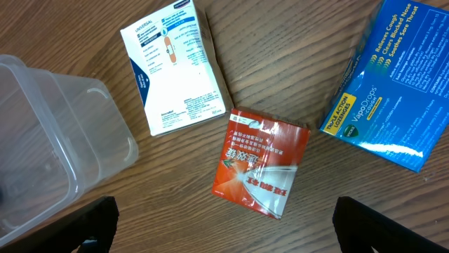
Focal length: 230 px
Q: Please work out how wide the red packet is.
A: 0.068 metres
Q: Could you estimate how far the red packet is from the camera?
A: 0.200 metres
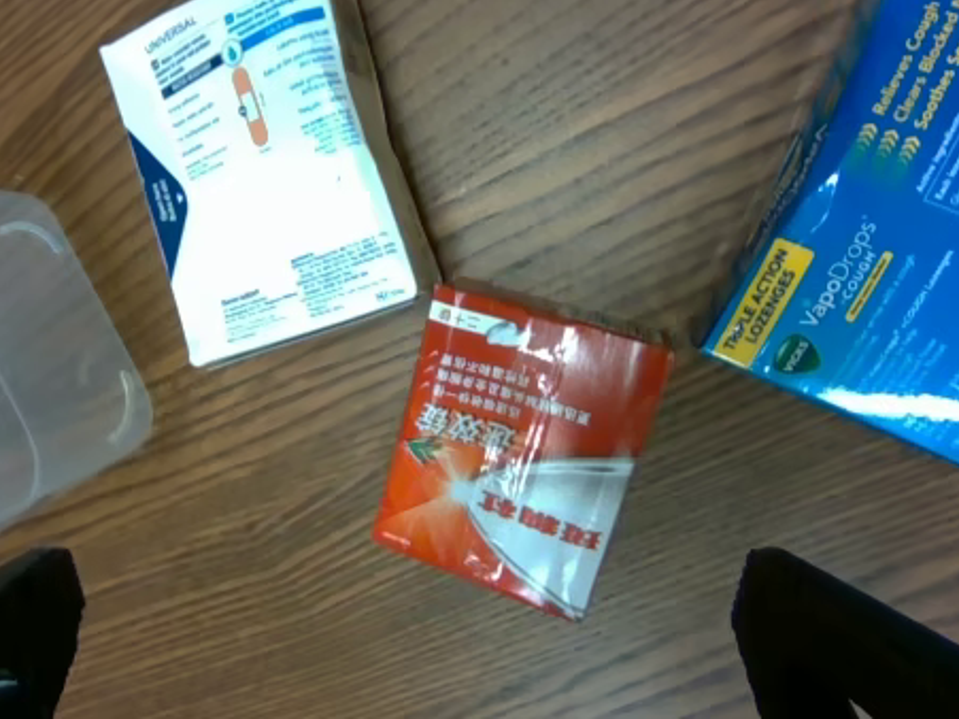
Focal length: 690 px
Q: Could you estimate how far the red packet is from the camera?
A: 0.202 metres
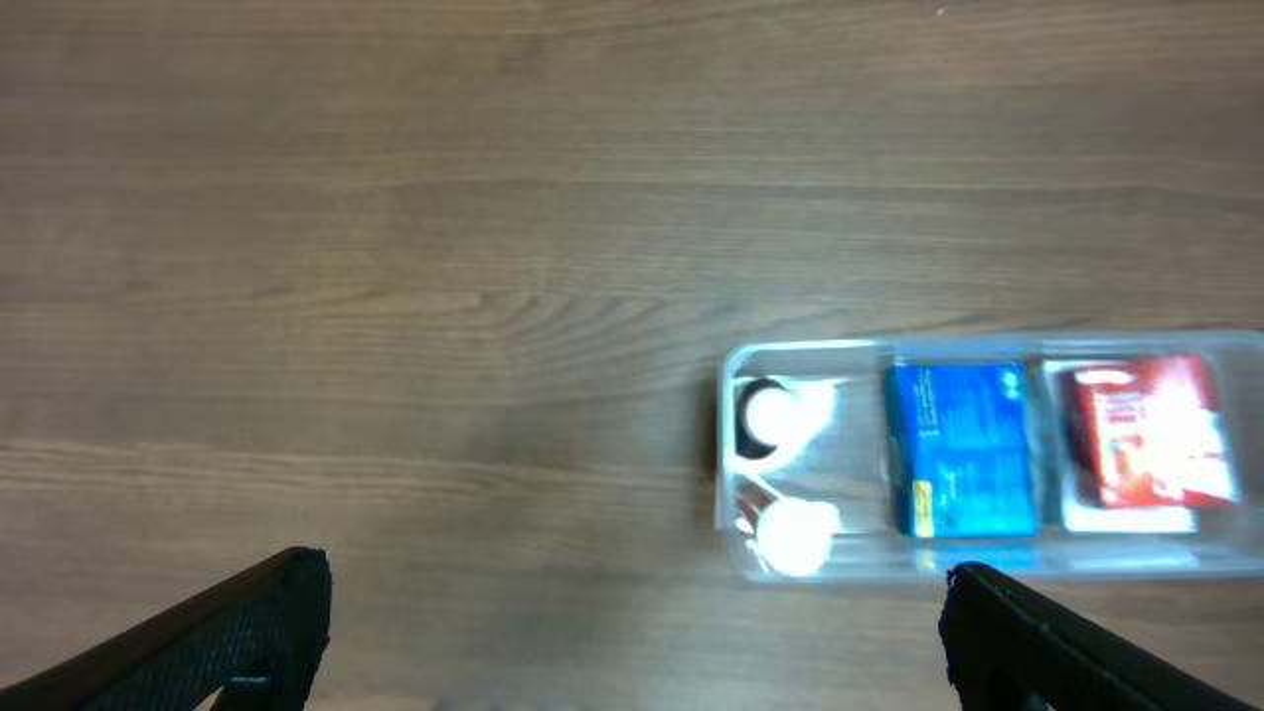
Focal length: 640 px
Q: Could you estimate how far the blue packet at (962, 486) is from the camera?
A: 0.408 metres
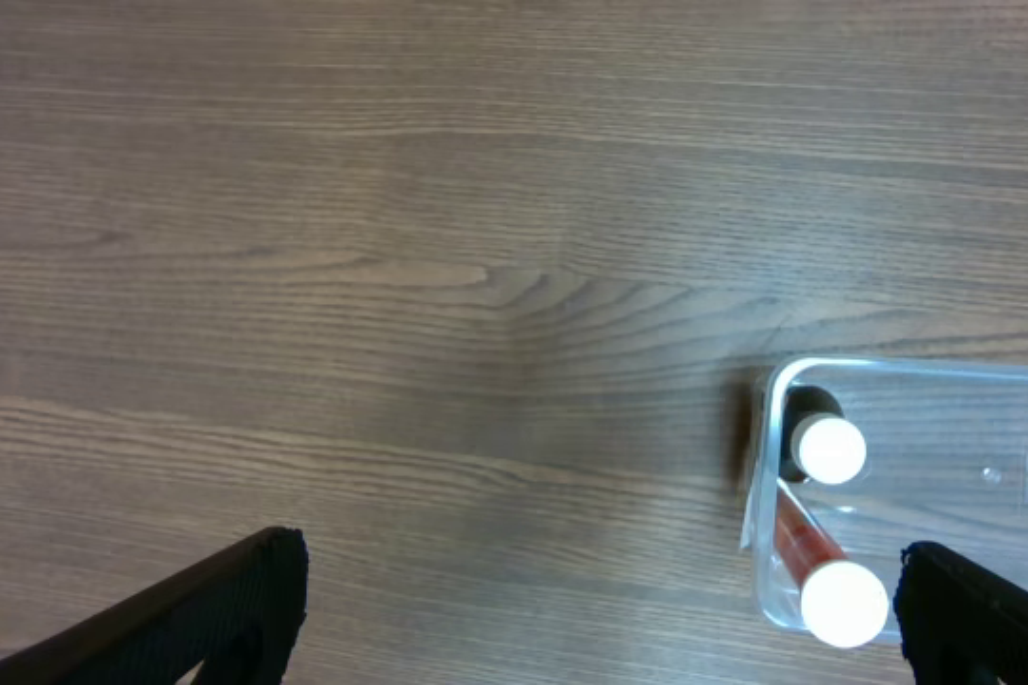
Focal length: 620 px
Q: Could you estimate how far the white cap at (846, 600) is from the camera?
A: 0.249 metres
